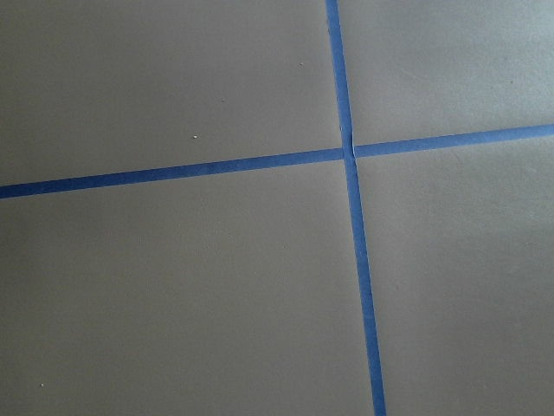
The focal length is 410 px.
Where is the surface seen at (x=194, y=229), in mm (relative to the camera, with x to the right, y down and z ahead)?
(-71, 11, 354)

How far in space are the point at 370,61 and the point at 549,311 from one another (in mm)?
276

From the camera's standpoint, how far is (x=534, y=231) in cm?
36.5

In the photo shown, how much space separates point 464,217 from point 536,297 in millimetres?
98

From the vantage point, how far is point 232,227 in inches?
14.00

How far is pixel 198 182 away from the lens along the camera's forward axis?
355 mm

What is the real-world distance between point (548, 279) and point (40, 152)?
46.2 cm

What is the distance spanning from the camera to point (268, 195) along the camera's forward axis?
1.172ft

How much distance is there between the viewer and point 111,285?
0.351 m

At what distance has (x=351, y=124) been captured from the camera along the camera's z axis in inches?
14.23

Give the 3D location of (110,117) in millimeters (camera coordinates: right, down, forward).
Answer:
(-144, -86, 354)

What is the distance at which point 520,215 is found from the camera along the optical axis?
365 millimetres

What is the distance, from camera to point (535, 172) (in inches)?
14.41

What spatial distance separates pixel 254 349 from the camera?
1.163ft

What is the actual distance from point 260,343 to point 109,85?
26.0 cm

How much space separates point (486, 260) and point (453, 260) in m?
0.031

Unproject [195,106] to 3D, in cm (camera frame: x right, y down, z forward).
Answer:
(-7.1, -9.6, 35.7)

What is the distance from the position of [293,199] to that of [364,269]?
8.8 cm
